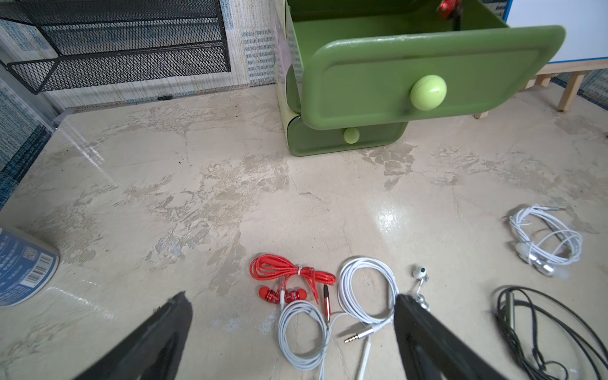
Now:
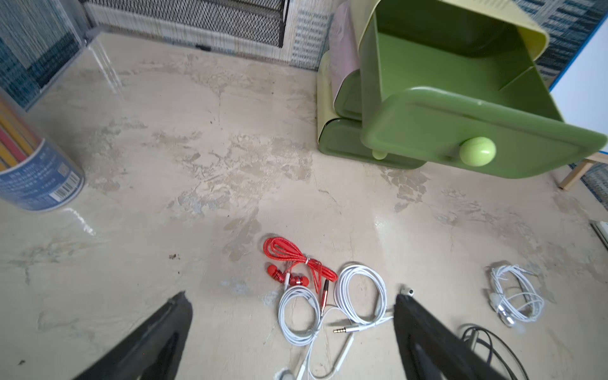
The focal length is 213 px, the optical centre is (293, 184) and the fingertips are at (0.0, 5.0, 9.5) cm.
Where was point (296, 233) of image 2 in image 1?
[284, 245]
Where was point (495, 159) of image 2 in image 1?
[449, 94]
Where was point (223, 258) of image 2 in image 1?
[210, 295]
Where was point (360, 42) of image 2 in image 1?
[285, 34]
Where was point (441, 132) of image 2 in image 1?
[383, 85]
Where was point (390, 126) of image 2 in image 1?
[326, 98]
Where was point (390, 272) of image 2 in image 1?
[396, 255]
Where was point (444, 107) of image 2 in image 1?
[371, 57]
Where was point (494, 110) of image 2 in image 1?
[422, 41]
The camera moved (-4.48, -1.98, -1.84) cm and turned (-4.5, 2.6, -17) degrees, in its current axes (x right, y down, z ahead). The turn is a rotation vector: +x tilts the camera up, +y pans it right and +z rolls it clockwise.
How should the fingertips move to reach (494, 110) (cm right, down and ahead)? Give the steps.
Match in image 1: (422, 41)
Lens distortion: small, but non-square pixels can throw off triangulation
Estimated depth: about 15.4 cm
Right of the camera: about 14.6 cm
Down from the camera: about -5.1 cm
From the fingertips = (right, down, depth) - fingertips = (14.6, -5.1, 15.4) - (0.0, 5.0, 9.5) = (14.6, -10.1, 5.9) cm
Is that point where the fingertips would close? no
